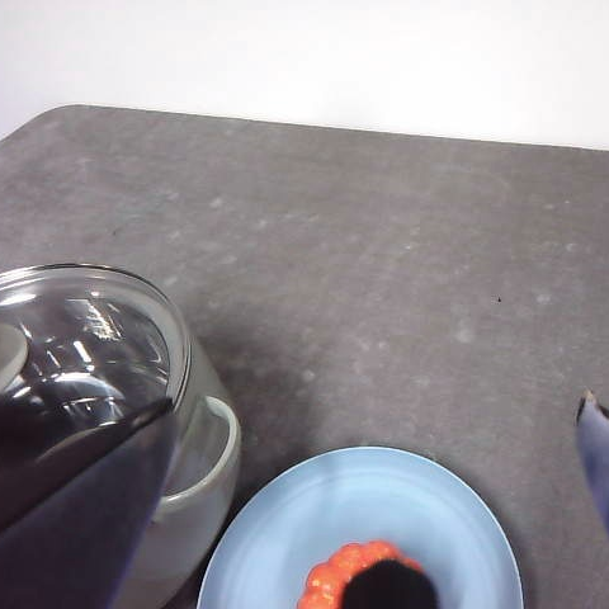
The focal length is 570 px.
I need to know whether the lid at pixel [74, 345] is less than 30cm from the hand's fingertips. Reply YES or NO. NO
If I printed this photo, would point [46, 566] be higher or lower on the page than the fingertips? lower
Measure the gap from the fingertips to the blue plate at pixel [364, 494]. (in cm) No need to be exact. approx. 31cm
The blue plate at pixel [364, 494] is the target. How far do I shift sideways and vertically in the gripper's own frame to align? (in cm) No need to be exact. 1cm to the left and 21cm down
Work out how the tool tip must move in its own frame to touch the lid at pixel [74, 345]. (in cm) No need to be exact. 23cm to the left, 12cm down and 28cm forward
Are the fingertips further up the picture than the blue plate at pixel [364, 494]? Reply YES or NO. YES
